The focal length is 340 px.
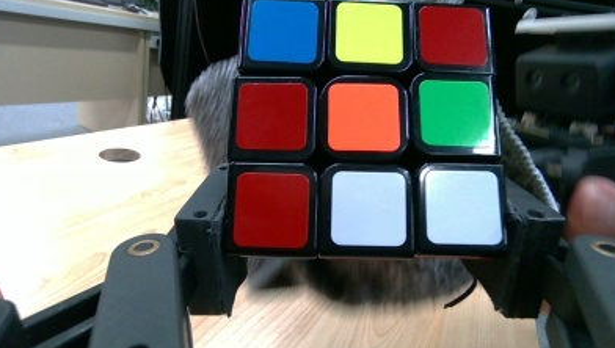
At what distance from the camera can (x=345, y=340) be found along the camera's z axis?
25.8 centimetres

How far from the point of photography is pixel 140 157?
46.5 cm

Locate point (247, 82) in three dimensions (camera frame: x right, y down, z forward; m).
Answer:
(-0.014, -0.022, 0.081)

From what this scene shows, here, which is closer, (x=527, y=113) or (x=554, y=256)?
(x=554, y=256)

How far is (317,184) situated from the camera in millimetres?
79

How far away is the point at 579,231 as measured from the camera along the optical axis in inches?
5.08

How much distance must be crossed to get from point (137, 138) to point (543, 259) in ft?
1.797

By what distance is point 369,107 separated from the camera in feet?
0.259

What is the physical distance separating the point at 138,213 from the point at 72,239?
0.063 metres

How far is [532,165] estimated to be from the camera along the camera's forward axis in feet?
0.400

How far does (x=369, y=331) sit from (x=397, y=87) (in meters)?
0.244

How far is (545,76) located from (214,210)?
0.595 ft

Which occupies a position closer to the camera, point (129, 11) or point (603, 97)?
point (603, 97)

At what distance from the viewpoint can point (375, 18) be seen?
0.269ft

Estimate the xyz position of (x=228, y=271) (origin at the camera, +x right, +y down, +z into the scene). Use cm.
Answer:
(-1.9, 2.4, 8.2)

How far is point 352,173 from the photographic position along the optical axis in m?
0.077

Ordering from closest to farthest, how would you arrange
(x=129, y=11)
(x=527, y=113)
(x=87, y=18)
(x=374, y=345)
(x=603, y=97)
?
(x=603, y=97) < (x=527, y=113) < (x=374, y=345) < (x=87, y=18) < (x=129, y=11)

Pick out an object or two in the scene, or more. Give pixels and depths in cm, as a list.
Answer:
- multicoloured plastic puzzle cube (366,123): 7.9 cm
